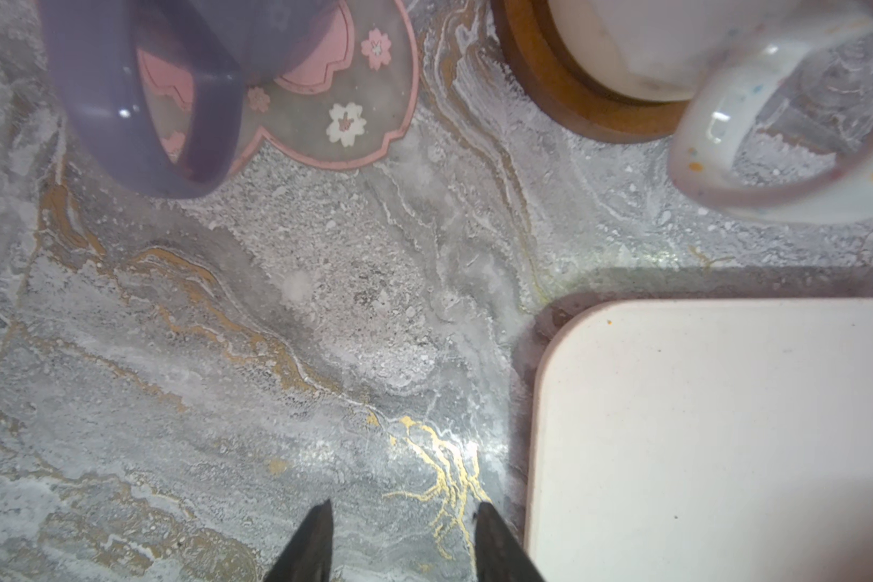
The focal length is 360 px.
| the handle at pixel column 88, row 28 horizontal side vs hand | left |
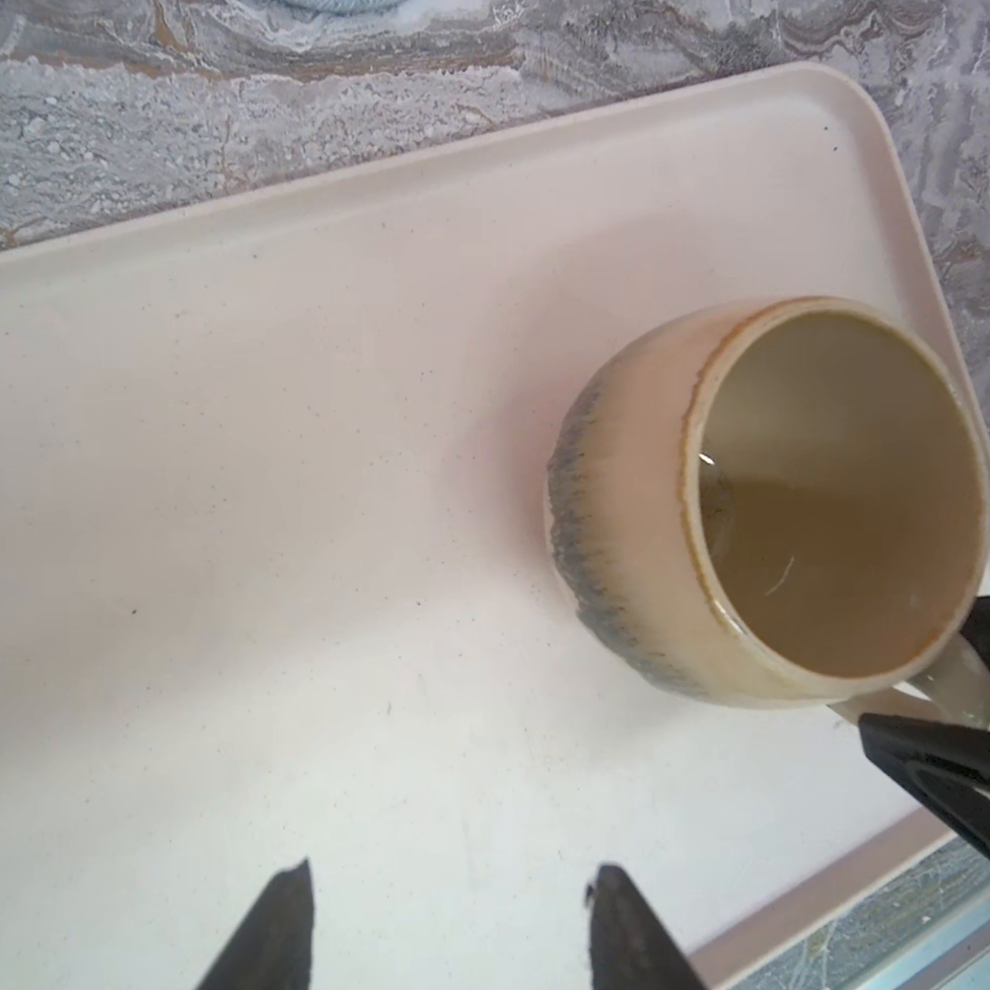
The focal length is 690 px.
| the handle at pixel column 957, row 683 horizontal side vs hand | right |
